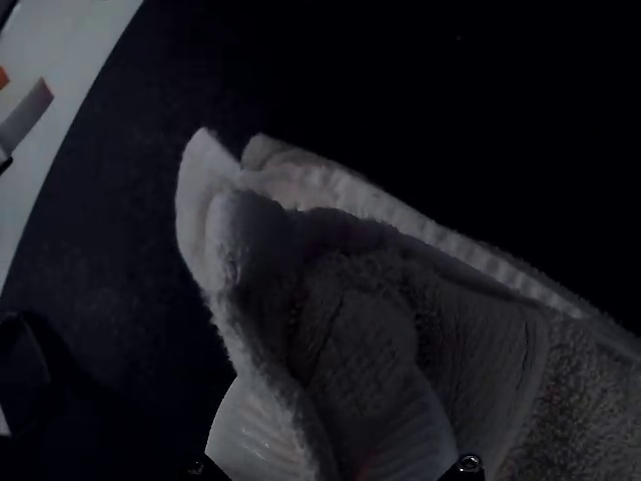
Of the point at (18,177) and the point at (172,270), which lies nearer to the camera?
point at (172,270)
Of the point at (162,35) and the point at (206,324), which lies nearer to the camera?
point at (206,324)
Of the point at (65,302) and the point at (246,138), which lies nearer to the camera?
point at (246,138)
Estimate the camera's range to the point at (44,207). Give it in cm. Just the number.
43.1
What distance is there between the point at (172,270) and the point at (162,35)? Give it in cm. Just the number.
19.3
